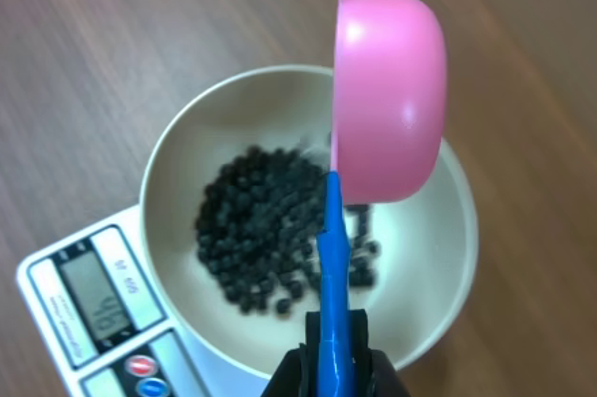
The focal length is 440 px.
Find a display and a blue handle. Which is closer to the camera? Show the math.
Display: pixel (97, 298), depth ≈ 25.4 cm
Blue handle: pixel (335, 373), depth ≈ 7.6 cm
Compare the depths: 7.6 < 25.4
Closer: blue handle
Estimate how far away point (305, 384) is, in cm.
7.7
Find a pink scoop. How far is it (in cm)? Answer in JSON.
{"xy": [390, 48], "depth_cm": 13.5}
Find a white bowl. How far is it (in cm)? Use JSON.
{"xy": [266, 109], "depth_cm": 25.7}
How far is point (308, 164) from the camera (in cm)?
28.3
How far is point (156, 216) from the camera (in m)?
0.211
